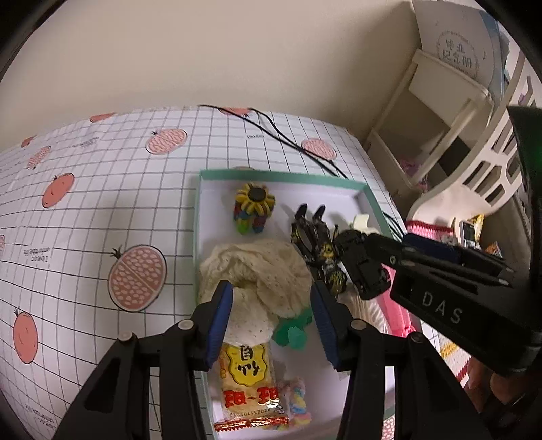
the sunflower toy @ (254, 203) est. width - 3.8 cm.
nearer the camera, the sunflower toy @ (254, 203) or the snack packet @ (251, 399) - The snack packet.
